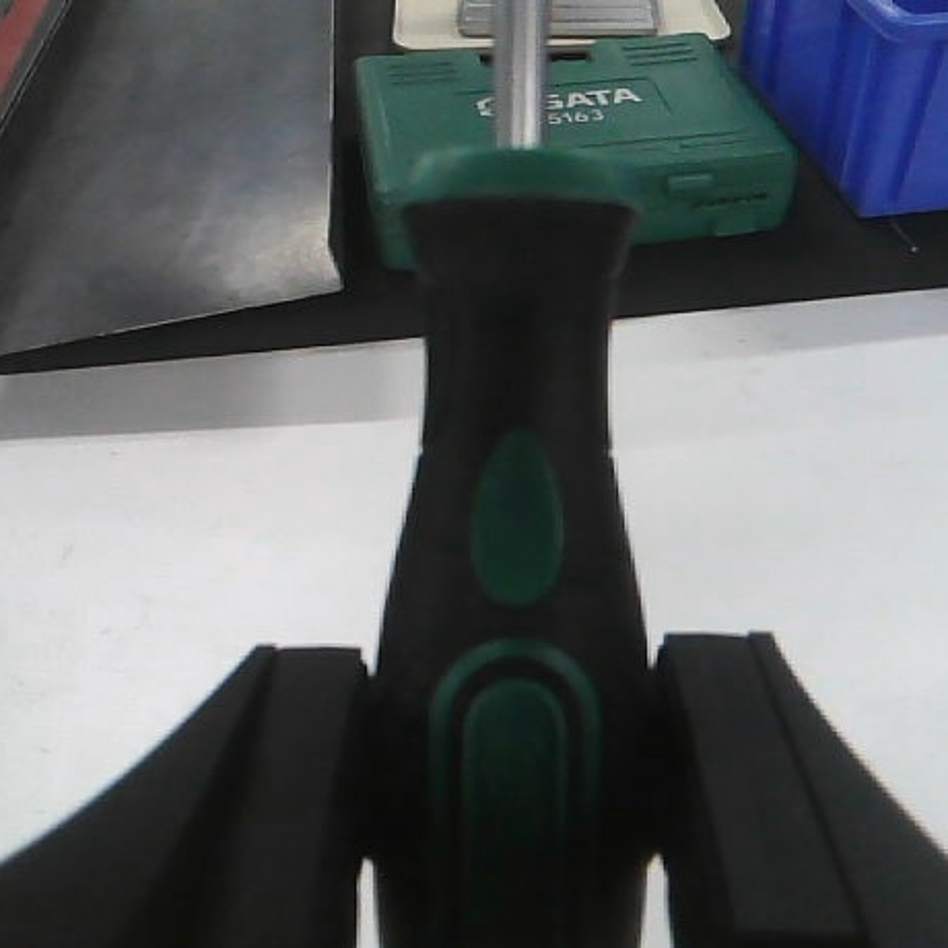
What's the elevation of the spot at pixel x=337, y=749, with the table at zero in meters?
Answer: 0.412 meters
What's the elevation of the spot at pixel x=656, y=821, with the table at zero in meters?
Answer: 0.398 meters
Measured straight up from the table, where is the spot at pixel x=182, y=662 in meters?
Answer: 0.000 meters
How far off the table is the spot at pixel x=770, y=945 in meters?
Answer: 0.421 meters
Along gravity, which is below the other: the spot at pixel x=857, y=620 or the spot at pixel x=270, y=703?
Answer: The spot at pixel x=857, y=620
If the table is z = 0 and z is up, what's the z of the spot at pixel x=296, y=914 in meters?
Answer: 0.419 meters
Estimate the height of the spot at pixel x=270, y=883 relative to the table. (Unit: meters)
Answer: 0.417 meters
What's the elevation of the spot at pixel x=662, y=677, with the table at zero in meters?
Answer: 0.407 meters
